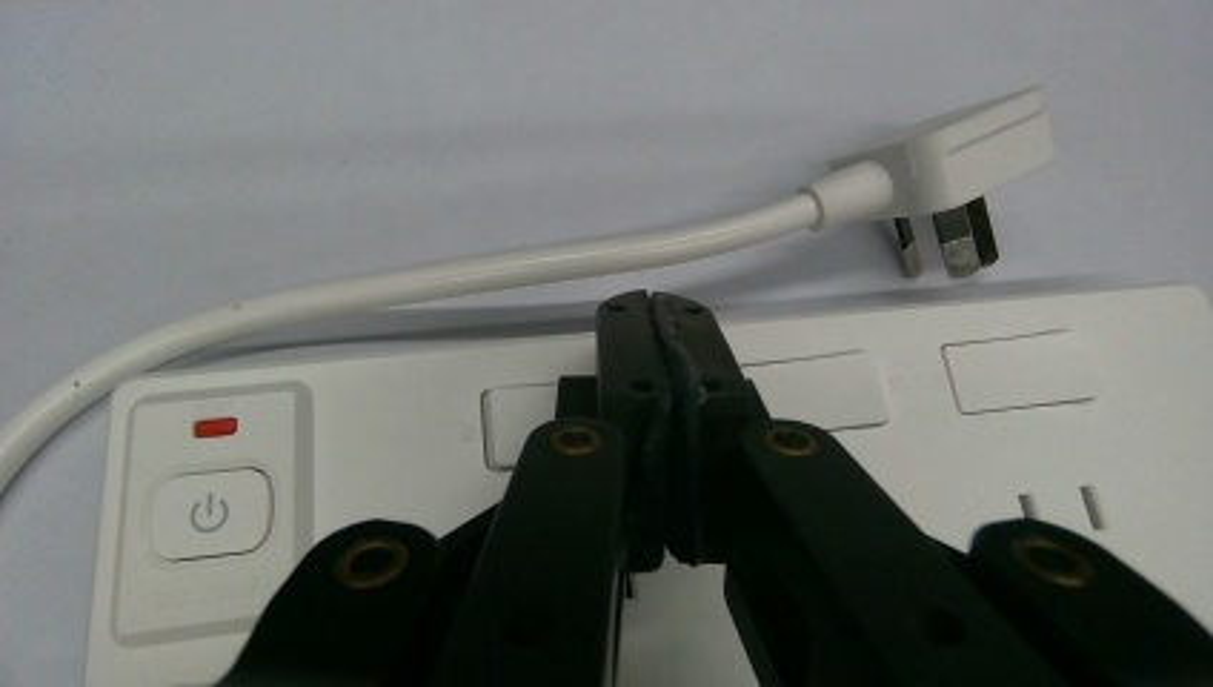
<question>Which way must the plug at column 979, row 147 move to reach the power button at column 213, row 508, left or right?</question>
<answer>left</answer>
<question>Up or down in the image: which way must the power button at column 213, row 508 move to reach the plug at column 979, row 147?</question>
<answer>up</answer>
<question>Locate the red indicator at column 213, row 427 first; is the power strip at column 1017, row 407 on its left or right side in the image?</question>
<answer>right</answer>
